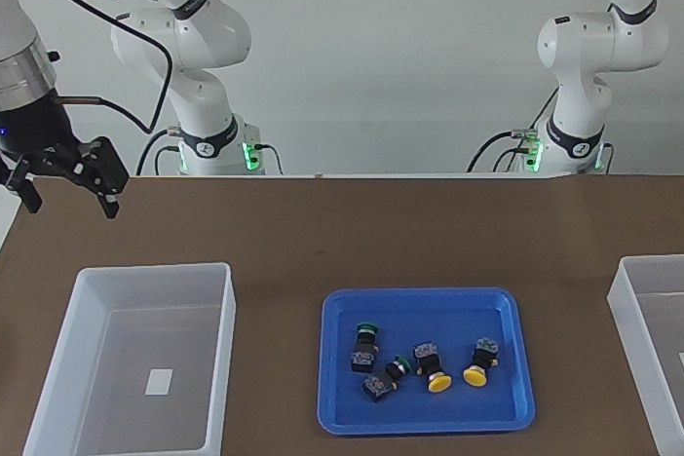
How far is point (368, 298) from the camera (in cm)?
104.5
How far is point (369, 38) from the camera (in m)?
1.68
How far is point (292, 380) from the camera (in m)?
0.97
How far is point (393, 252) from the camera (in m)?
1.13
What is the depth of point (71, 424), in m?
0.91
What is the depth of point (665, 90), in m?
1.85
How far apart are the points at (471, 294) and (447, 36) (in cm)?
96.2
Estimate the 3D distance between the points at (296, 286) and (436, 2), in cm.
97.1
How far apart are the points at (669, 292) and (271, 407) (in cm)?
72.4
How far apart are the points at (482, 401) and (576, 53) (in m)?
0.68
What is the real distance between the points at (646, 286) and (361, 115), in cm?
113.8
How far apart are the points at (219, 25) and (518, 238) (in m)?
0.68
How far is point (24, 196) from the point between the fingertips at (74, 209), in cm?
5.1
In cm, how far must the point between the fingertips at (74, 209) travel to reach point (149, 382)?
34.6
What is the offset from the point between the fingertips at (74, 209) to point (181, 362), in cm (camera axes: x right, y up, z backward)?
2.7, -21.3, -27.2
